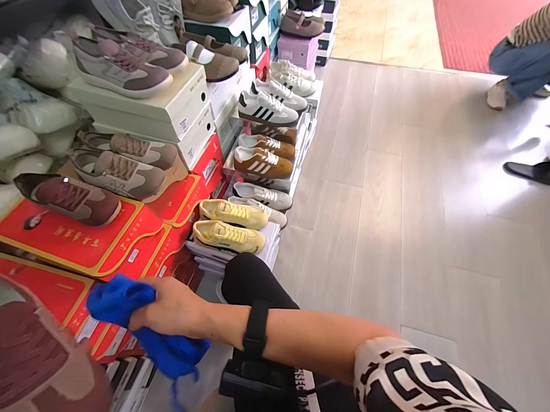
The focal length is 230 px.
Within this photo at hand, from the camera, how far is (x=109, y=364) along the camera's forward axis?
23.38 inches

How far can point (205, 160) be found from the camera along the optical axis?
0.80 m

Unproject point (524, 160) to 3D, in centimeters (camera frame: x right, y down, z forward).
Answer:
(140.8, -25.6, 131.0)

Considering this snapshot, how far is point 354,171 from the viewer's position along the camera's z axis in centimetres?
129.9

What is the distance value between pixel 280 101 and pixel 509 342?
124.7cm

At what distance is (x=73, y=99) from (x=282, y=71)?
0.82 m

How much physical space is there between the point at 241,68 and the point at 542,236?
1555 mm

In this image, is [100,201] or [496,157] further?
[496,157]

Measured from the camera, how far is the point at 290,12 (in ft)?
3.83

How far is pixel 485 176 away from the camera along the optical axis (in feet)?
4.12

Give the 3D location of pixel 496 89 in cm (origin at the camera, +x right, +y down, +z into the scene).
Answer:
(144.3, -76.1, 151.0)

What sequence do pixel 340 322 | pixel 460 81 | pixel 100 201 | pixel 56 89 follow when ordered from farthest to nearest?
pixel 460 81 → pixel 56 89 → pixel 100 201 → pixel 340 322

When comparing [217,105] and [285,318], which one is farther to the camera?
[217,105]

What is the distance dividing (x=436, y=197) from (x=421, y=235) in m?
0.25

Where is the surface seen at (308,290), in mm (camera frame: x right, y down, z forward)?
(144, 360, 988)

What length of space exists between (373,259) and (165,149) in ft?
3.02

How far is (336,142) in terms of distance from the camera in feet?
4.59

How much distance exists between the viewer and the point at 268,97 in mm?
832

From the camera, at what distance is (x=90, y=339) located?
536mm

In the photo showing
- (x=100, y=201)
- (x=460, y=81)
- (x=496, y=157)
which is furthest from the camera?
(x=460, y=81)

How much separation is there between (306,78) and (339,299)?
1007 mm

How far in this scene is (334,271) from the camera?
40.04 inches

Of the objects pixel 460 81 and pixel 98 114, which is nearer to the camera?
pixel 98 114
